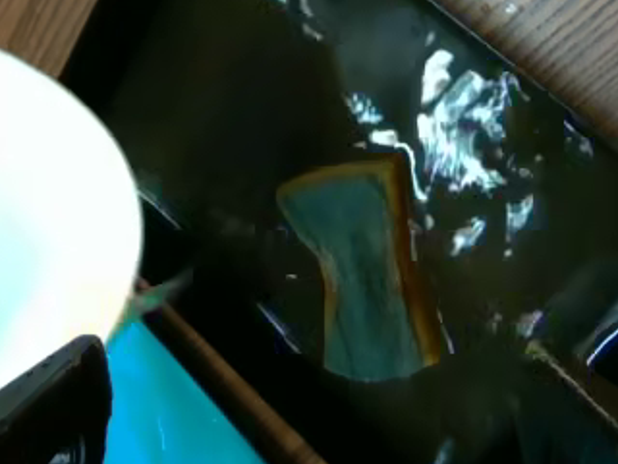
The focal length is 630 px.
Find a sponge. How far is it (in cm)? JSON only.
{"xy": [364, 271], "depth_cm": 29.3}
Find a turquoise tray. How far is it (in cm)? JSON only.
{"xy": [182, 416], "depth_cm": 36.0}
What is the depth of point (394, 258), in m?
0.285
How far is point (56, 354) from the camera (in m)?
0.084
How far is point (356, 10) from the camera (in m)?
0.271
